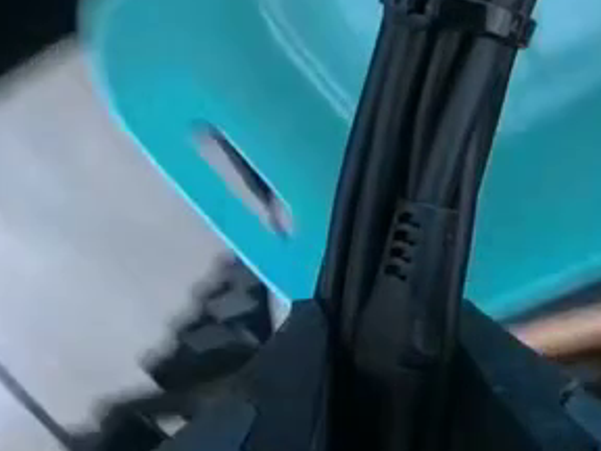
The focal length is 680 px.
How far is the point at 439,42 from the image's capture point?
0.269ft

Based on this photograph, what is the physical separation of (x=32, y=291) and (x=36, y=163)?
44.8 cm

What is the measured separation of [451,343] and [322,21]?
0.272 m

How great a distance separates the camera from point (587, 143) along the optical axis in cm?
27.9

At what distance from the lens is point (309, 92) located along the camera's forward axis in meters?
0.336

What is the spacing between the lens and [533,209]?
274 mm

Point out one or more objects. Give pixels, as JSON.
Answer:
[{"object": "thin tie", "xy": [455, 15]}]

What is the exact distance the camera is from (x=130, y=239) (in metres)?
1.647

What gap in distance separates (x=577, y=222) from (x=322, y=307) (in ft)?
0.600

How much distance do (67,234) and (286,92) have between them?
4.913 ft

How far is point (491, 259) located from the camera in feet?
0.892

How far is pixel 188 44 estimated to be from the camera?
11.39 inches

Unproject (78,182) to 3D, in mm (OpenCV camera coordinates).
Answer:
(-521, -101, 1592)

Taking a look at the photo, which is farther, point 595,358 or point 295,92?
point 595,358

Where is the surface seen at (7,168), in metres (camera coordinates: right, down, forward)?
(-0.706, -0.139, 1.637)

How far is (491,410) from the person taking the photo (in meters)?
0.076

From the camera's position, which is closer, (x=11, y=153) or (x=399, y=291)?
(x=399, y=291)

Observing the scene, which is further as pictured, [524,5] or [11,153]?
[11,153]
